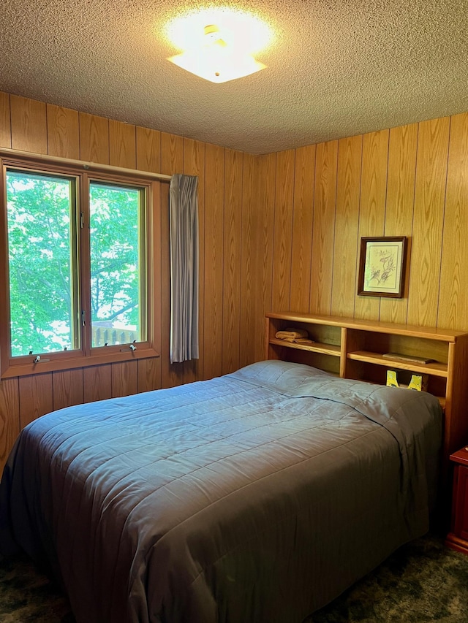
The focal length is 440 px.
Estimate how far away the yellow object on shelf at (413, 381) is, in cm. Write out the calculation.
Endpoints: (386, 377), (427, 384)
Real span ≈ 26.0 cm
Span in pixels = √((427 − 386)² + (384 − 377)²) = 42 px
Depth = focal length × real span ÷ span in pixels = 440 × 26.0 ÷ 42 = 272.4 cm
